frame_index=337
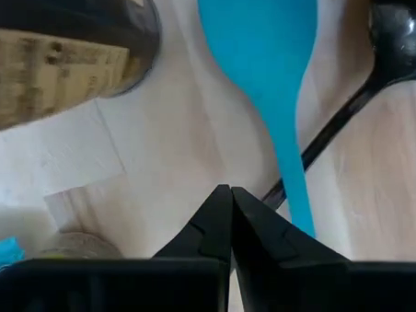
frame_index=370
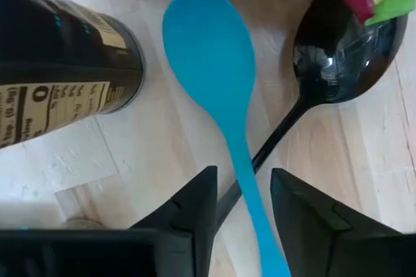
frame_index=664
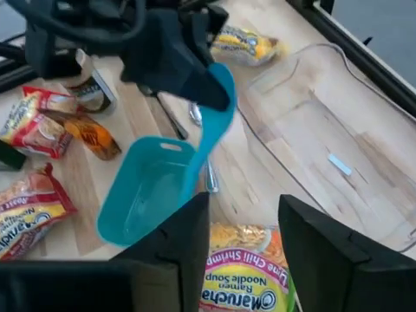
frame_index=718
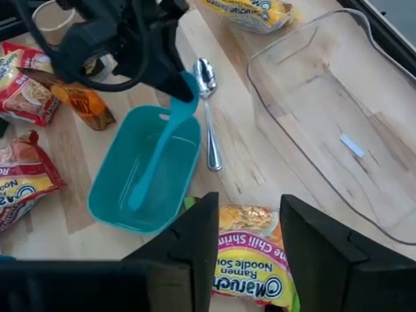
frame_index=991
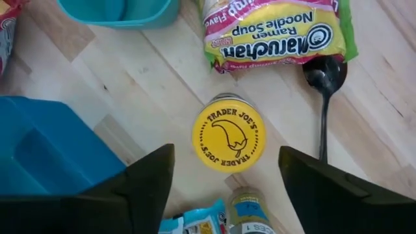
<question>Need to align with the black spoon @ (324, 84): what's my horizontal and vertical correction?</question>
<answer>4 inches right, then 1 inch up</answer>
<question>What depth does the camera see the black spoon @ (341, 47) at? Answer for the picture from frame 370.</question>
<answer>4 inches</answer>
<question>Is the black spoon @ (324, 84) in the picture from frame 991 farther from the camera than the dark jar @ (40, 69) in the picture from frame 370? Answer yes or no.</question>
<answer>yes</answer>
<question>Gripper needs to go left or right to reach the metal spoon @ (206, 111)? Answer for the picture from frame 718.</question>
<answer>left</answer>
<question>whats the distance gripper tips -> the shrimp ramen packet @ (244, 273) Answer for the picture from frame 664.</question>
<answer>10 inches</answer>
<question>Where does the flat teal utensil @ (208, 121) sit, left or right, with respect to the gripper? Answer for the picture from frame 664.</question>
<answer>left</answer>
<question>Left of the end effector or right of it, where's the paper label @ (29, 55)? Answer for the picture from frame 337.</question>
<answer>left</answer>
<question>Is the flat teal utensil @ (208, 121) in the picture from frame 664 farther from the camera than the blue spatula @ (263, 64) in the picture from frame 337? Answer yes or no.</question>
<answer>yes</answer>
